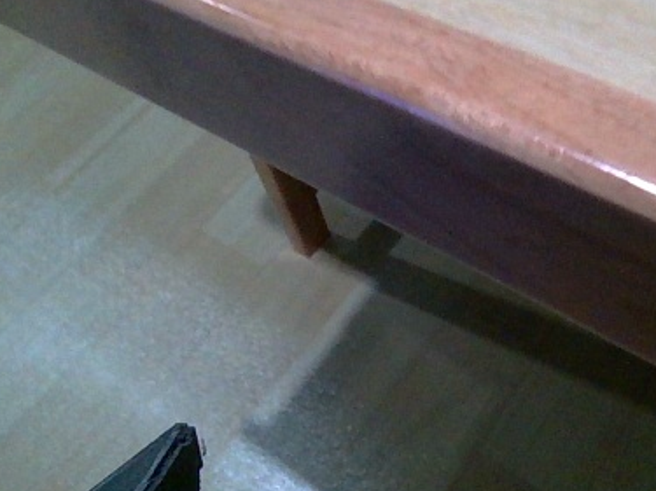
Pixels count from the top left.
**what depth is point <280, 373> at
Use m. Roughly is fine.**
Somewhere near 0.91 m.

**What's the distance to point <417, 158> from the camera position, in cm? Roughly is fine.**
Estimated at 13 cm.

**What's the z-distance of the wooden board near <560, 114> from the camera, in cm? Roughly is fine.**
Roughly 11 cm.

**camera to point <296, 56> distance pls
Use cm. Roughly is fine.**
Roughly 13 cm.

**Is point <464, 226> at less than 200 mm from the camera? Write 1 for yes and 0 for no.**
1

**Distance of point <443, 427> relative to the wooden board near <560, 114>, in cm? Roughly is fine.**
About 76 cm apart.

